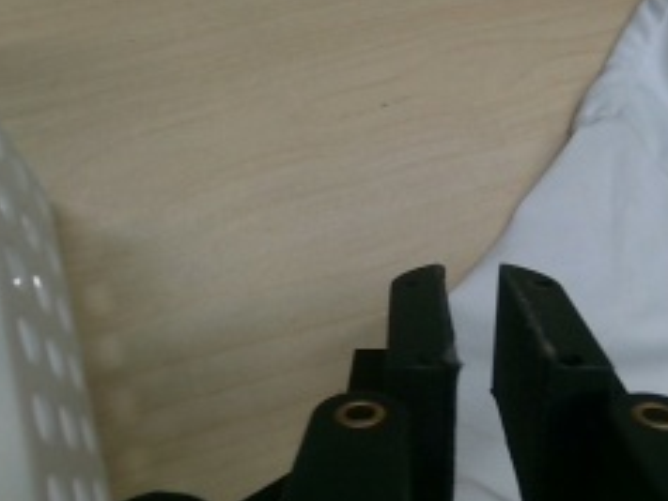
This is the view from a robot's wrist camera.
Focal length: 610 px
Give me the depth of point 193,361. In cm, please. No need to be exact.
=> 16 cm.
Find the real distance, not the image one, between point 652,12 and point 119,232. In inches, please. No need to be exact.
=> Around 8 in.
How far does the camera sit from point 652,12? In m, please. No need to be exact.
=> I'd say 0.21 m.
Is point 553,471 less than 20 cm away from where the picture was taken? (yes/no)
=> yes
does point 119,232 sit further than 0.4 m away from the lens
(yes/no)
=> no
